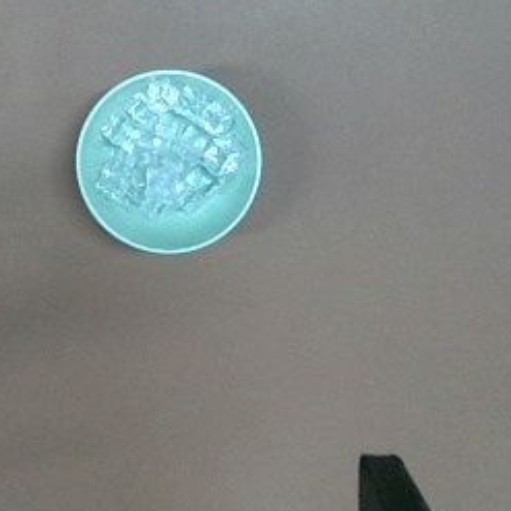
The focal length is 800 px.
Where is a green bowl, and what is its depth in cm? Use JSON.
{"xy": [174, 230], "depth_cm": 60.7}
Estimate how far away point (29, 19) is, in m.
0.615
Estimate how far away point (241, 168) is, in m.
0.600
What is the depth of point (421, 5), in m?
0.617
